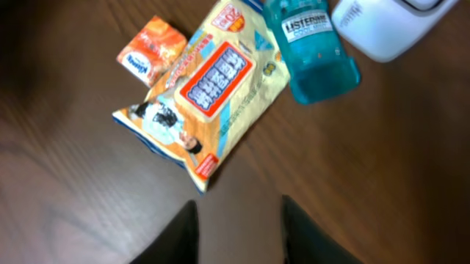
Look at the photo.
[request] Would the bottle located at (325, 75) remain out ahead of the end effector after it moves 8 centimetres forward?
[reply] Yes
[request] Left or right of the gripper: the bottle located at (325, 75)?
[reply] right
